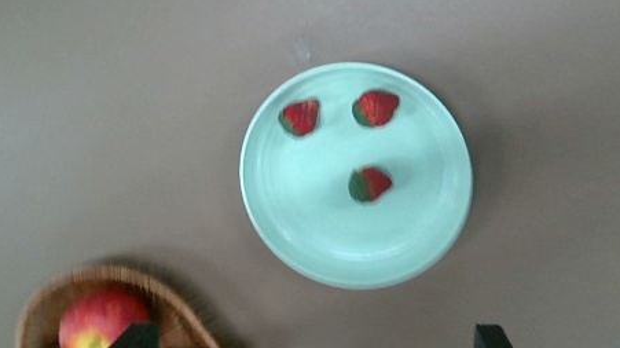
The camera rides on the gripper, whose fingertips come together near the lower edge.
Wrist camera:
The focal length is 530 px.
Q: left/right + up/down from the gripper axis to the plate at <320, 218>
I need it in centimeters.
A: Left: 1.8 centimeters; down: 4.1 centimeters
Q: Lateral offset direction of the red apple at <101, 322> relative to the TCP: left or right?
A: Left
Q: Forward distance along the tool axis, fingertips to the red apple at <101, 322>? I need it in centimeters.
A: 29.0 centimeters
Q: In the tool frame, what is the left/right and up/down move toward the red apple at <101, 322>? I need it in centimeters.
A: Left: 21.1 centimeters; down: 13.0 centimeters
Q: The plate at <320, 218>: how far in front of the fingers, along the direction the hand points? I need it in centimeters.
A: 31.2 centimeters
